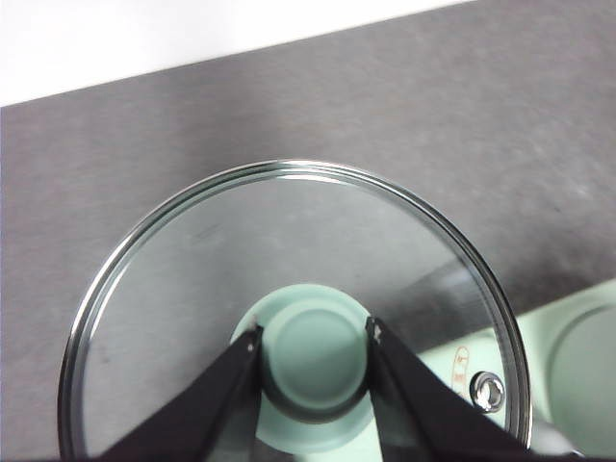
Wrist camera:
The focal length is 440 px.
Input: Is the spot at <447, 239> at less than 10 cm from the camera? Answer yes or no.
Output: no
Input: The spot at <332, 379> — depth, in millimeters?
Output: Depth: 106 mm.
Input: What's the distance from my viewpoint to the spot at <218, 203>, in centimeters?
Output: The depth is 17.1 cm.
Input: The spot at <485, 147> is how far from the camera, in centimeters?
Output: About 47.9 cm.
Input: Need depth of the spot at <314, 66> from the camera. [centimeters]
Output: About 50.2 cm.
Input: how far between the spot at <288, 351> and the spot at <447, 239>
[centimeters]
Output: Just about 8.6 cm.
